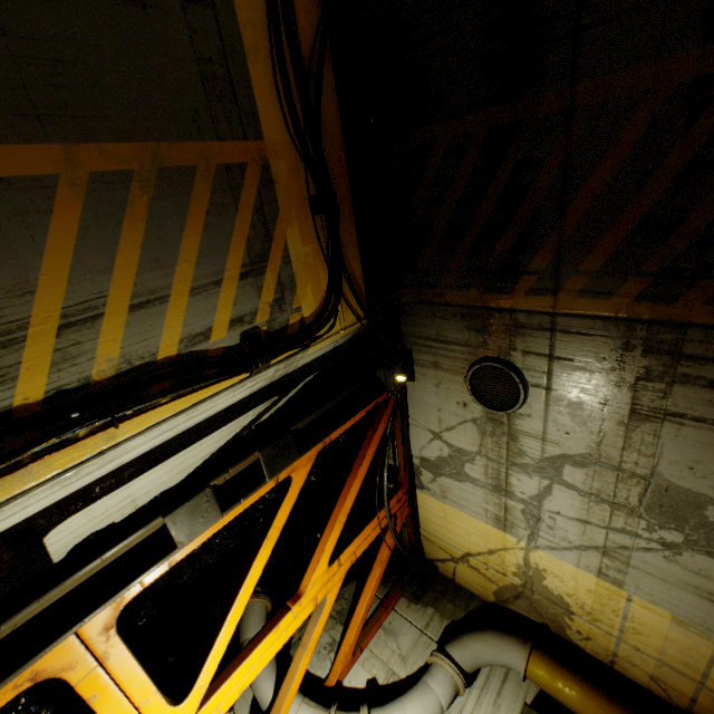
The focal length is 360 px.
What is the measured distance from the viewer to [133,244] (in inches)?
107

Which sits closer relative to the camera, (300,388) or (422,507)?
(300,388)

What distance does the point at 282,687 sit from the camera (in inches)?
204

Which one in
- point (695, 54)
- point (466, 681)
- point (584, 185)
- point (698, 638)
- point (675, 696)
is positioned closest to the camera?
point (695, 54)

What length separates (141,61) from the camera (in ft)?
8.41

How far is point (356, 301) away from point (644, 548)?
4.69 metres

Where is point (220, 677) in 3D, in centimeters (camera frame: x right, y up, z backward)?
(-163, -382, -425)

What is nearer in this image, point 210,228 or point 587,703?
point 210,228

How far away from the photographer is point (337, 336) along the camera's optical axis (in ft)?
15.2

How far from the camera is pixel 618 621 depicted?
5082mm

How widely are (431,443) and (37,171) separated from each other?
5752 mm

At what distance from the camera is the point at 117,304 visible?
2.71m

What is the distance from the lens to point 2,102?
6.91ft

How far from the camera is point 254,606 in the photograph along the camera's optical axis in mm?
6395

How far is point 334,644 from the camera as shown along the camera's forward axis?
21.9 feet

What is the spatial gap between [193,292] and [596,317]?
397 cm

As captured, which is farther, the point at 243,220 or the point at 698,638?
the point at 698,638

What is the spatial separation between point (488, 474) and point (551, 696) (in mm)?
3596

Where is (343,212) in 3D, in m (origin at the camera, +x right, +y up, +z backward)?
(-0.17, 1.72, -4.25)

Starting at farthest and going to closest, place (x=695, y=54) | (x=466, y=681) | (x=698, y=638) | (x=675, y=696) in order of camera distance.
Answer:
(x=466, y=681) > (x=675, y=696) > (x=698, y=638) > (x=695, y=54)

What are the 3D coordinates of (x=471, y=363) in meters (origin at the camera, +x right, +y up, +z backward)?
(1.59, -0.09, -4.96)

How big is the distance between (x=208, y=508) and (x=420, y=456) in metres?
3.95

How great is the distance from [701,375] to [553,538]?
3.14 metres
